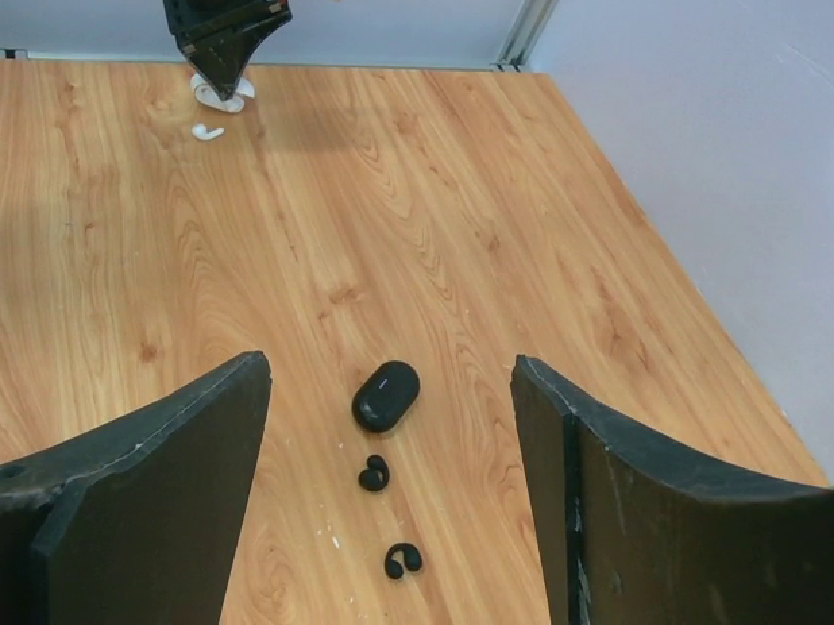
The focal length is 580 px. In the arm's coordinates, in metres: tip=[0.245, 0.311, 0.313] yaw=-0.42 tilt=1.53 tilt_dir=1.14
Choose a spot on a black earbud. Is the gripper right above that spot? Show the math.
Black earbud: pixel (374, 477)
Where the gripper would land: (262, 588)
Gap right in the picture ≈ 0.068 m
Gap up in the picture ≈ 0.079 m
Picture right, in the arm's axes = (cos(yaw), sin(yaw)) = (cos(-0.42), sin(-0.42)) = (0.913, -0.408)
Picture up, in the arm's axes = (-sin(yaw), cos(yaw)) = (0.408, 0.913)
Move = gap right × picture right + gap up × picture up = 0.068 × (0.913, -0.408) + 0.079 × (0.408, 0.913) = (0.094, 0.044) m
Goal = tip + move = (0.245, 0.311) + (0.094, 0.044) = (0.339, 0.355) m
Distance to move = √(0.094² + 0.044²) = 0.104 m
Lined up (within 0.02 m)? 0.104 ≥ 0.02, so no
